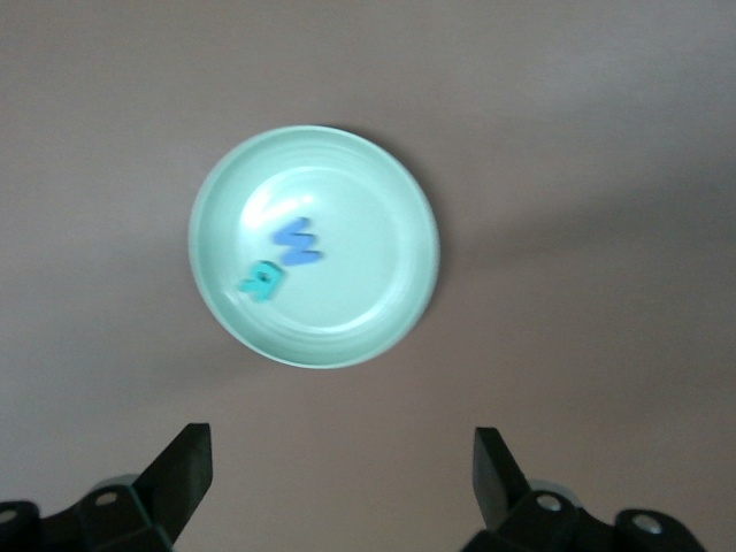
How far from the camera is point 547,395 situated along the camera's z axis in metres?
0.404

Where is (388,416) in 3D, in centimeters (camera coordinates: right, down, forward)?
(1.6, 12.9, 42.3)

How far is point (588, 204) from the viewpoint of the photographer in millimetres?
359

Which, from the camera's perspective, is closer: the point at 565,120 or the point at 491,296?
the point at 565,120

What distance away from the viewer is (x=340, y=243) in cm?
37.6

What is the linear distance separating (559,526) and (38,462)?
56.1 cm

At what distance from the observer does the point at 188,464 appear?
0.132 meters

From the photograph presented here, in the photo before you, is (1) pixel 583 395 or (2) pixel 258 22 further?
(1) pixel 583 395

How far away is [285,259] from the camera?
0.382 metres

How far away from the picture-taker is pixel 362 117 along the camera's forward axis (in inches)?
13.95

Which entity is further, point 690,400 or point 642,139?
point 690,400

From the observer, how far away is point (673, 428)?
40.4 cm

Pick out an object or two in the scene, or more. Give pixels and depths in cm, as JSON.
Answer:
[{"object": "teal letter", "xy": [262, 280], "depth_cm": 38.7}]

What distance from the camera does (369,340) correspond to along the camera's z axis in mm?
386

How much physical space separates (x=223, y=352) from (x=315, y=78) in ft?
0.838

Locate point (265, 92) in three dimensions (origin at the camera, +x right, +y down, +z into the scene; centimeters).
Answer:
(-8.5, -15.1, 35.5)

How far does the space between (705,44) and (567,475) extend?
1.238 ft

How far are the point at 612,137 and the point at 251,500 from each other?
0.477 m
